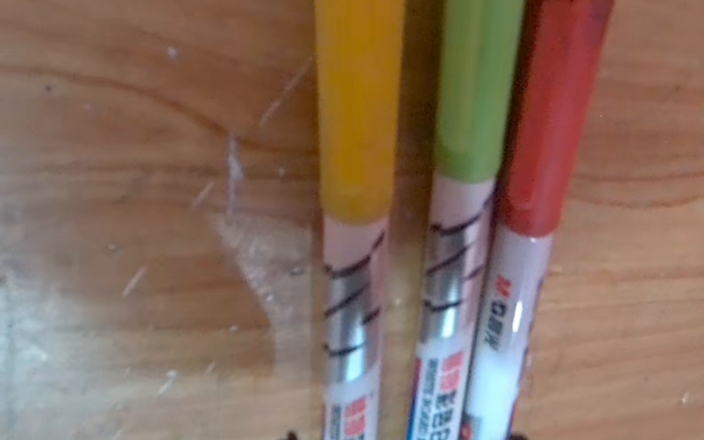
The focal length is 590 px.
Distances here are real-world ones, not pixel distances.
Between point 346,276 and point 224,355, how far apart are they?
0.029 meters

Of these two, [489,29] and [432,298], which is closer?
[489,29]

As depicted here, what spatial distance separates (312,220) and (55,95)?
40 millimetres

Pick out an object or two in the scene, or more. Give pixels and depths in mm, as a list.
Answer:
- green-capped pen (457, 335): 107 mm
- red-capped pen (516, 317): 109 mm
- yellow-capped pen (352, 352): 98 mm

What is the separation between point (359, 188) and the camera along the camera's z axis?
0.082m

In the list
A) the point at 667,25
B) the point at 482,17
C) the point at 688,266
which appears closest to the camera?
the point at 482,17

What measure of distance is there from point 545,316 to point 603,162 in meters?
0.035

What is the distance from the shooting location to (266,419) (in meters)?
0.116

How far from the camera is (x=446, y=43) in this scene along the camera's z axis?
8.2 cm

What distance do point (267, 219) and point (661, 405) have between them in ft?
0.414

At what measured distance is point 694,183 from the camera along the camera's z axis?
123 mm

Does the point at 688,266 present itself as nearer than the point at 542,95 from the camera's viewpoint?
No

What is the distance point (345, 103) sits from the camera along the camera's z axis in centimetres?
7.5

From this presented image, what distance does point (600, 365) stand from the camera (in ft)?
0.468

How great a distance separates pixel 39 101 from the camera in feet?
0.251

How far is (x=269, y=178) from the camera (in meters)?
0.092

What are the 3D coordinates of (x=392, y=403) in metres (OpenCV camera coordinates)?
(0.009, 0.034, 0.125)

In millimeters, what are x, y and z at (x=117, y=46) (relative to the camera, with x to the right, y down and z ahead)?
(-30, -21, 76)
